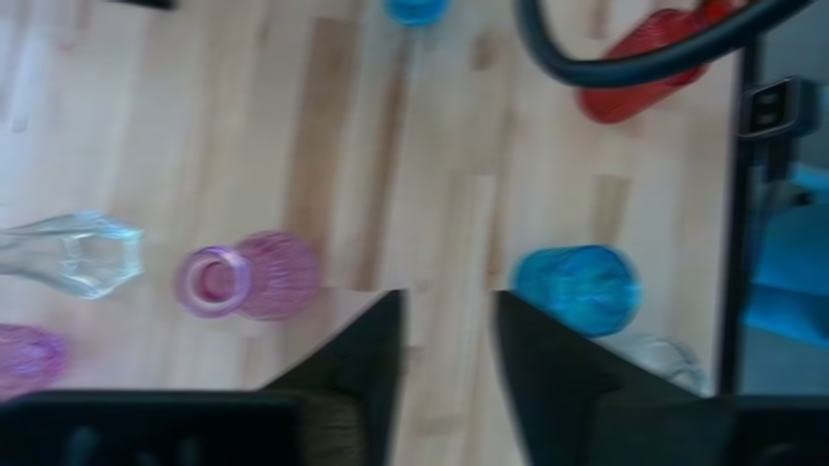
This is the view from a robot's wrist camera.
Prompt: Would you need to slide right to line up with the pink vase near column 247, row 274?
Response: no

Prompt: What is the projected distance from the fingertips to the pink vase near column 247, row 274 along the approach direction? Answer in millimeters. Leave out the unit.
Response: 87

